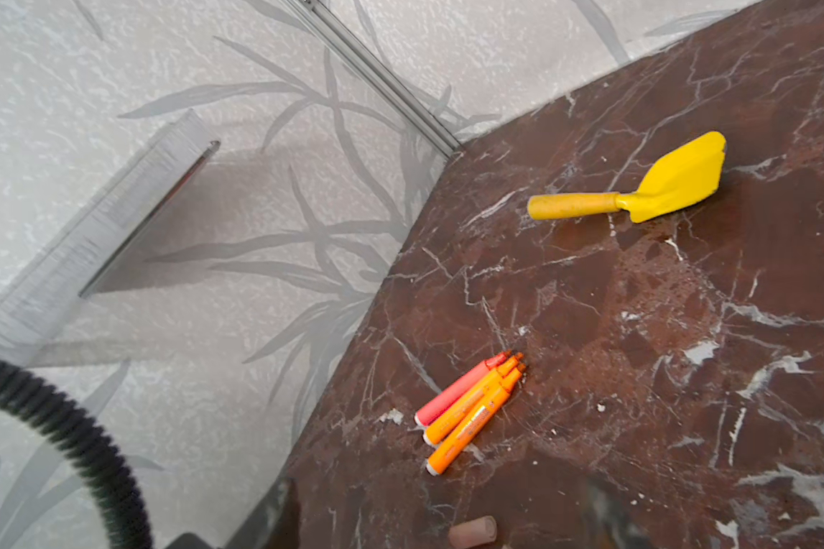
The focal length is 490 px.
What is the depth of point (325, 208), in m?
0.840
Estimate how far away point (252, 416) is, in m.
0.736
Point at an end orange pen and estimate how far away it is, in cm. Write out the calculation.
Location: (479, 417)
Opposite edges: (429, 472), (520, 371)
Size in pixels = √((520 − 429)² + (472 − 371)²) = 136 px
Real size ≈ 11.8 cm
Depth = focal length × real size ÷ size in pixels = 490 × 11.8 ÷ 136 = 42.5 cm
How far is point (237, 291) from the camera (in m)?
0.746
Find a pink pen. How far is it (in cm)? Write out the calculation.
Location: (427, 414)
Opposite edges: (417, 423), (499, 353)
Size in pixels = √((499 − 417)² + (423 − 353)²) = 108 px
Real size ≈ 10.7 cm
Depth = focal length × real size ÷ size in pixels = 490 × 10.7 ÷ 108 = 48.5 cm
